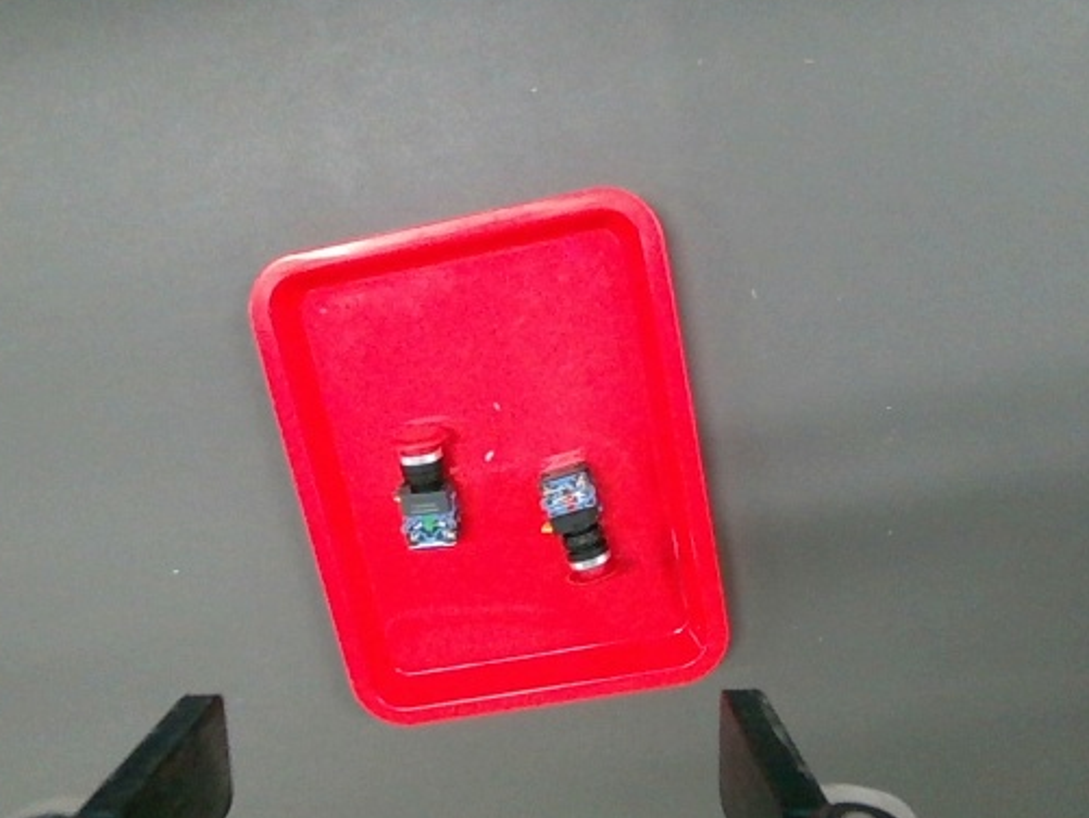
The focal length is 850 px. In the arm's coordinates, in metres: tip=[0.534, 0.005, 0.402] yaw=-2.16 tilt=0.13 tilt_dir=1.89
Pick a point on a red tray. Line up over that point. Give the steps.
Red tray: pixel (318, 364)
Going straight down, the gripper lands at: (562, 407)
Offset right in the image ≈ -0.164 m
Offset up in the image ≈ 0.031 m
Image right, in the arm's axes = (cos(yaw), sin(yaw)) = (cos(-2.16), sin(-2.16)) = (-0.556, -0.831)
Image up, in the arm's axes = (-sin(yaw), cos(yaw)) = (0.831, -0.556)
Move = offset right · image right + offset up · image up = -0.164 · (-0.556, -0.831) + 0.031 · (0.831, -0.556) = (0.117, 0.119) m
New position = tip + move = (0.534, 0.005) + (0.117, 0.119) = (0.651, 0.124) m
Length of the move = √(0.117² + 0.119²) = 0.167 m
Lined up before the move (within 0.02 m)? 0.167 ≥ 0.02, so no
